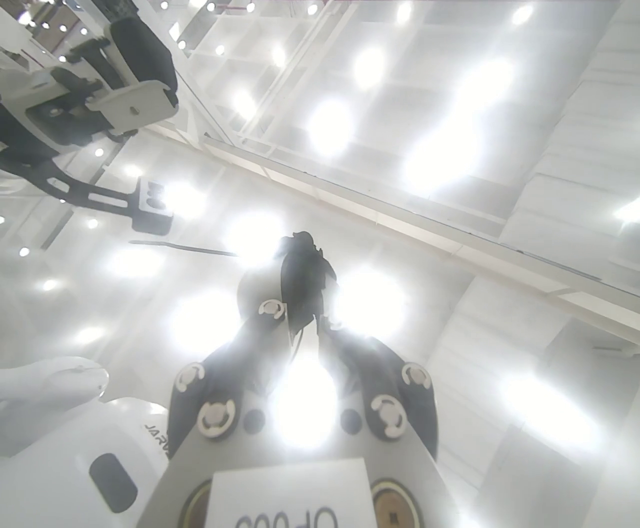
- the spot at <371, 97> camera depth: 5.45m
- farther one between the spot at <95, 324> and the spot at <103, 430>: The spot at <95, 324>
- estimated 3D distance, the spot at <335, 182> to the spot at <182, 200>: 4.44m
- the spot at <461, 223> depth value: 4.73m
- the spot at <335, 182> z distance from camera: 5.51m
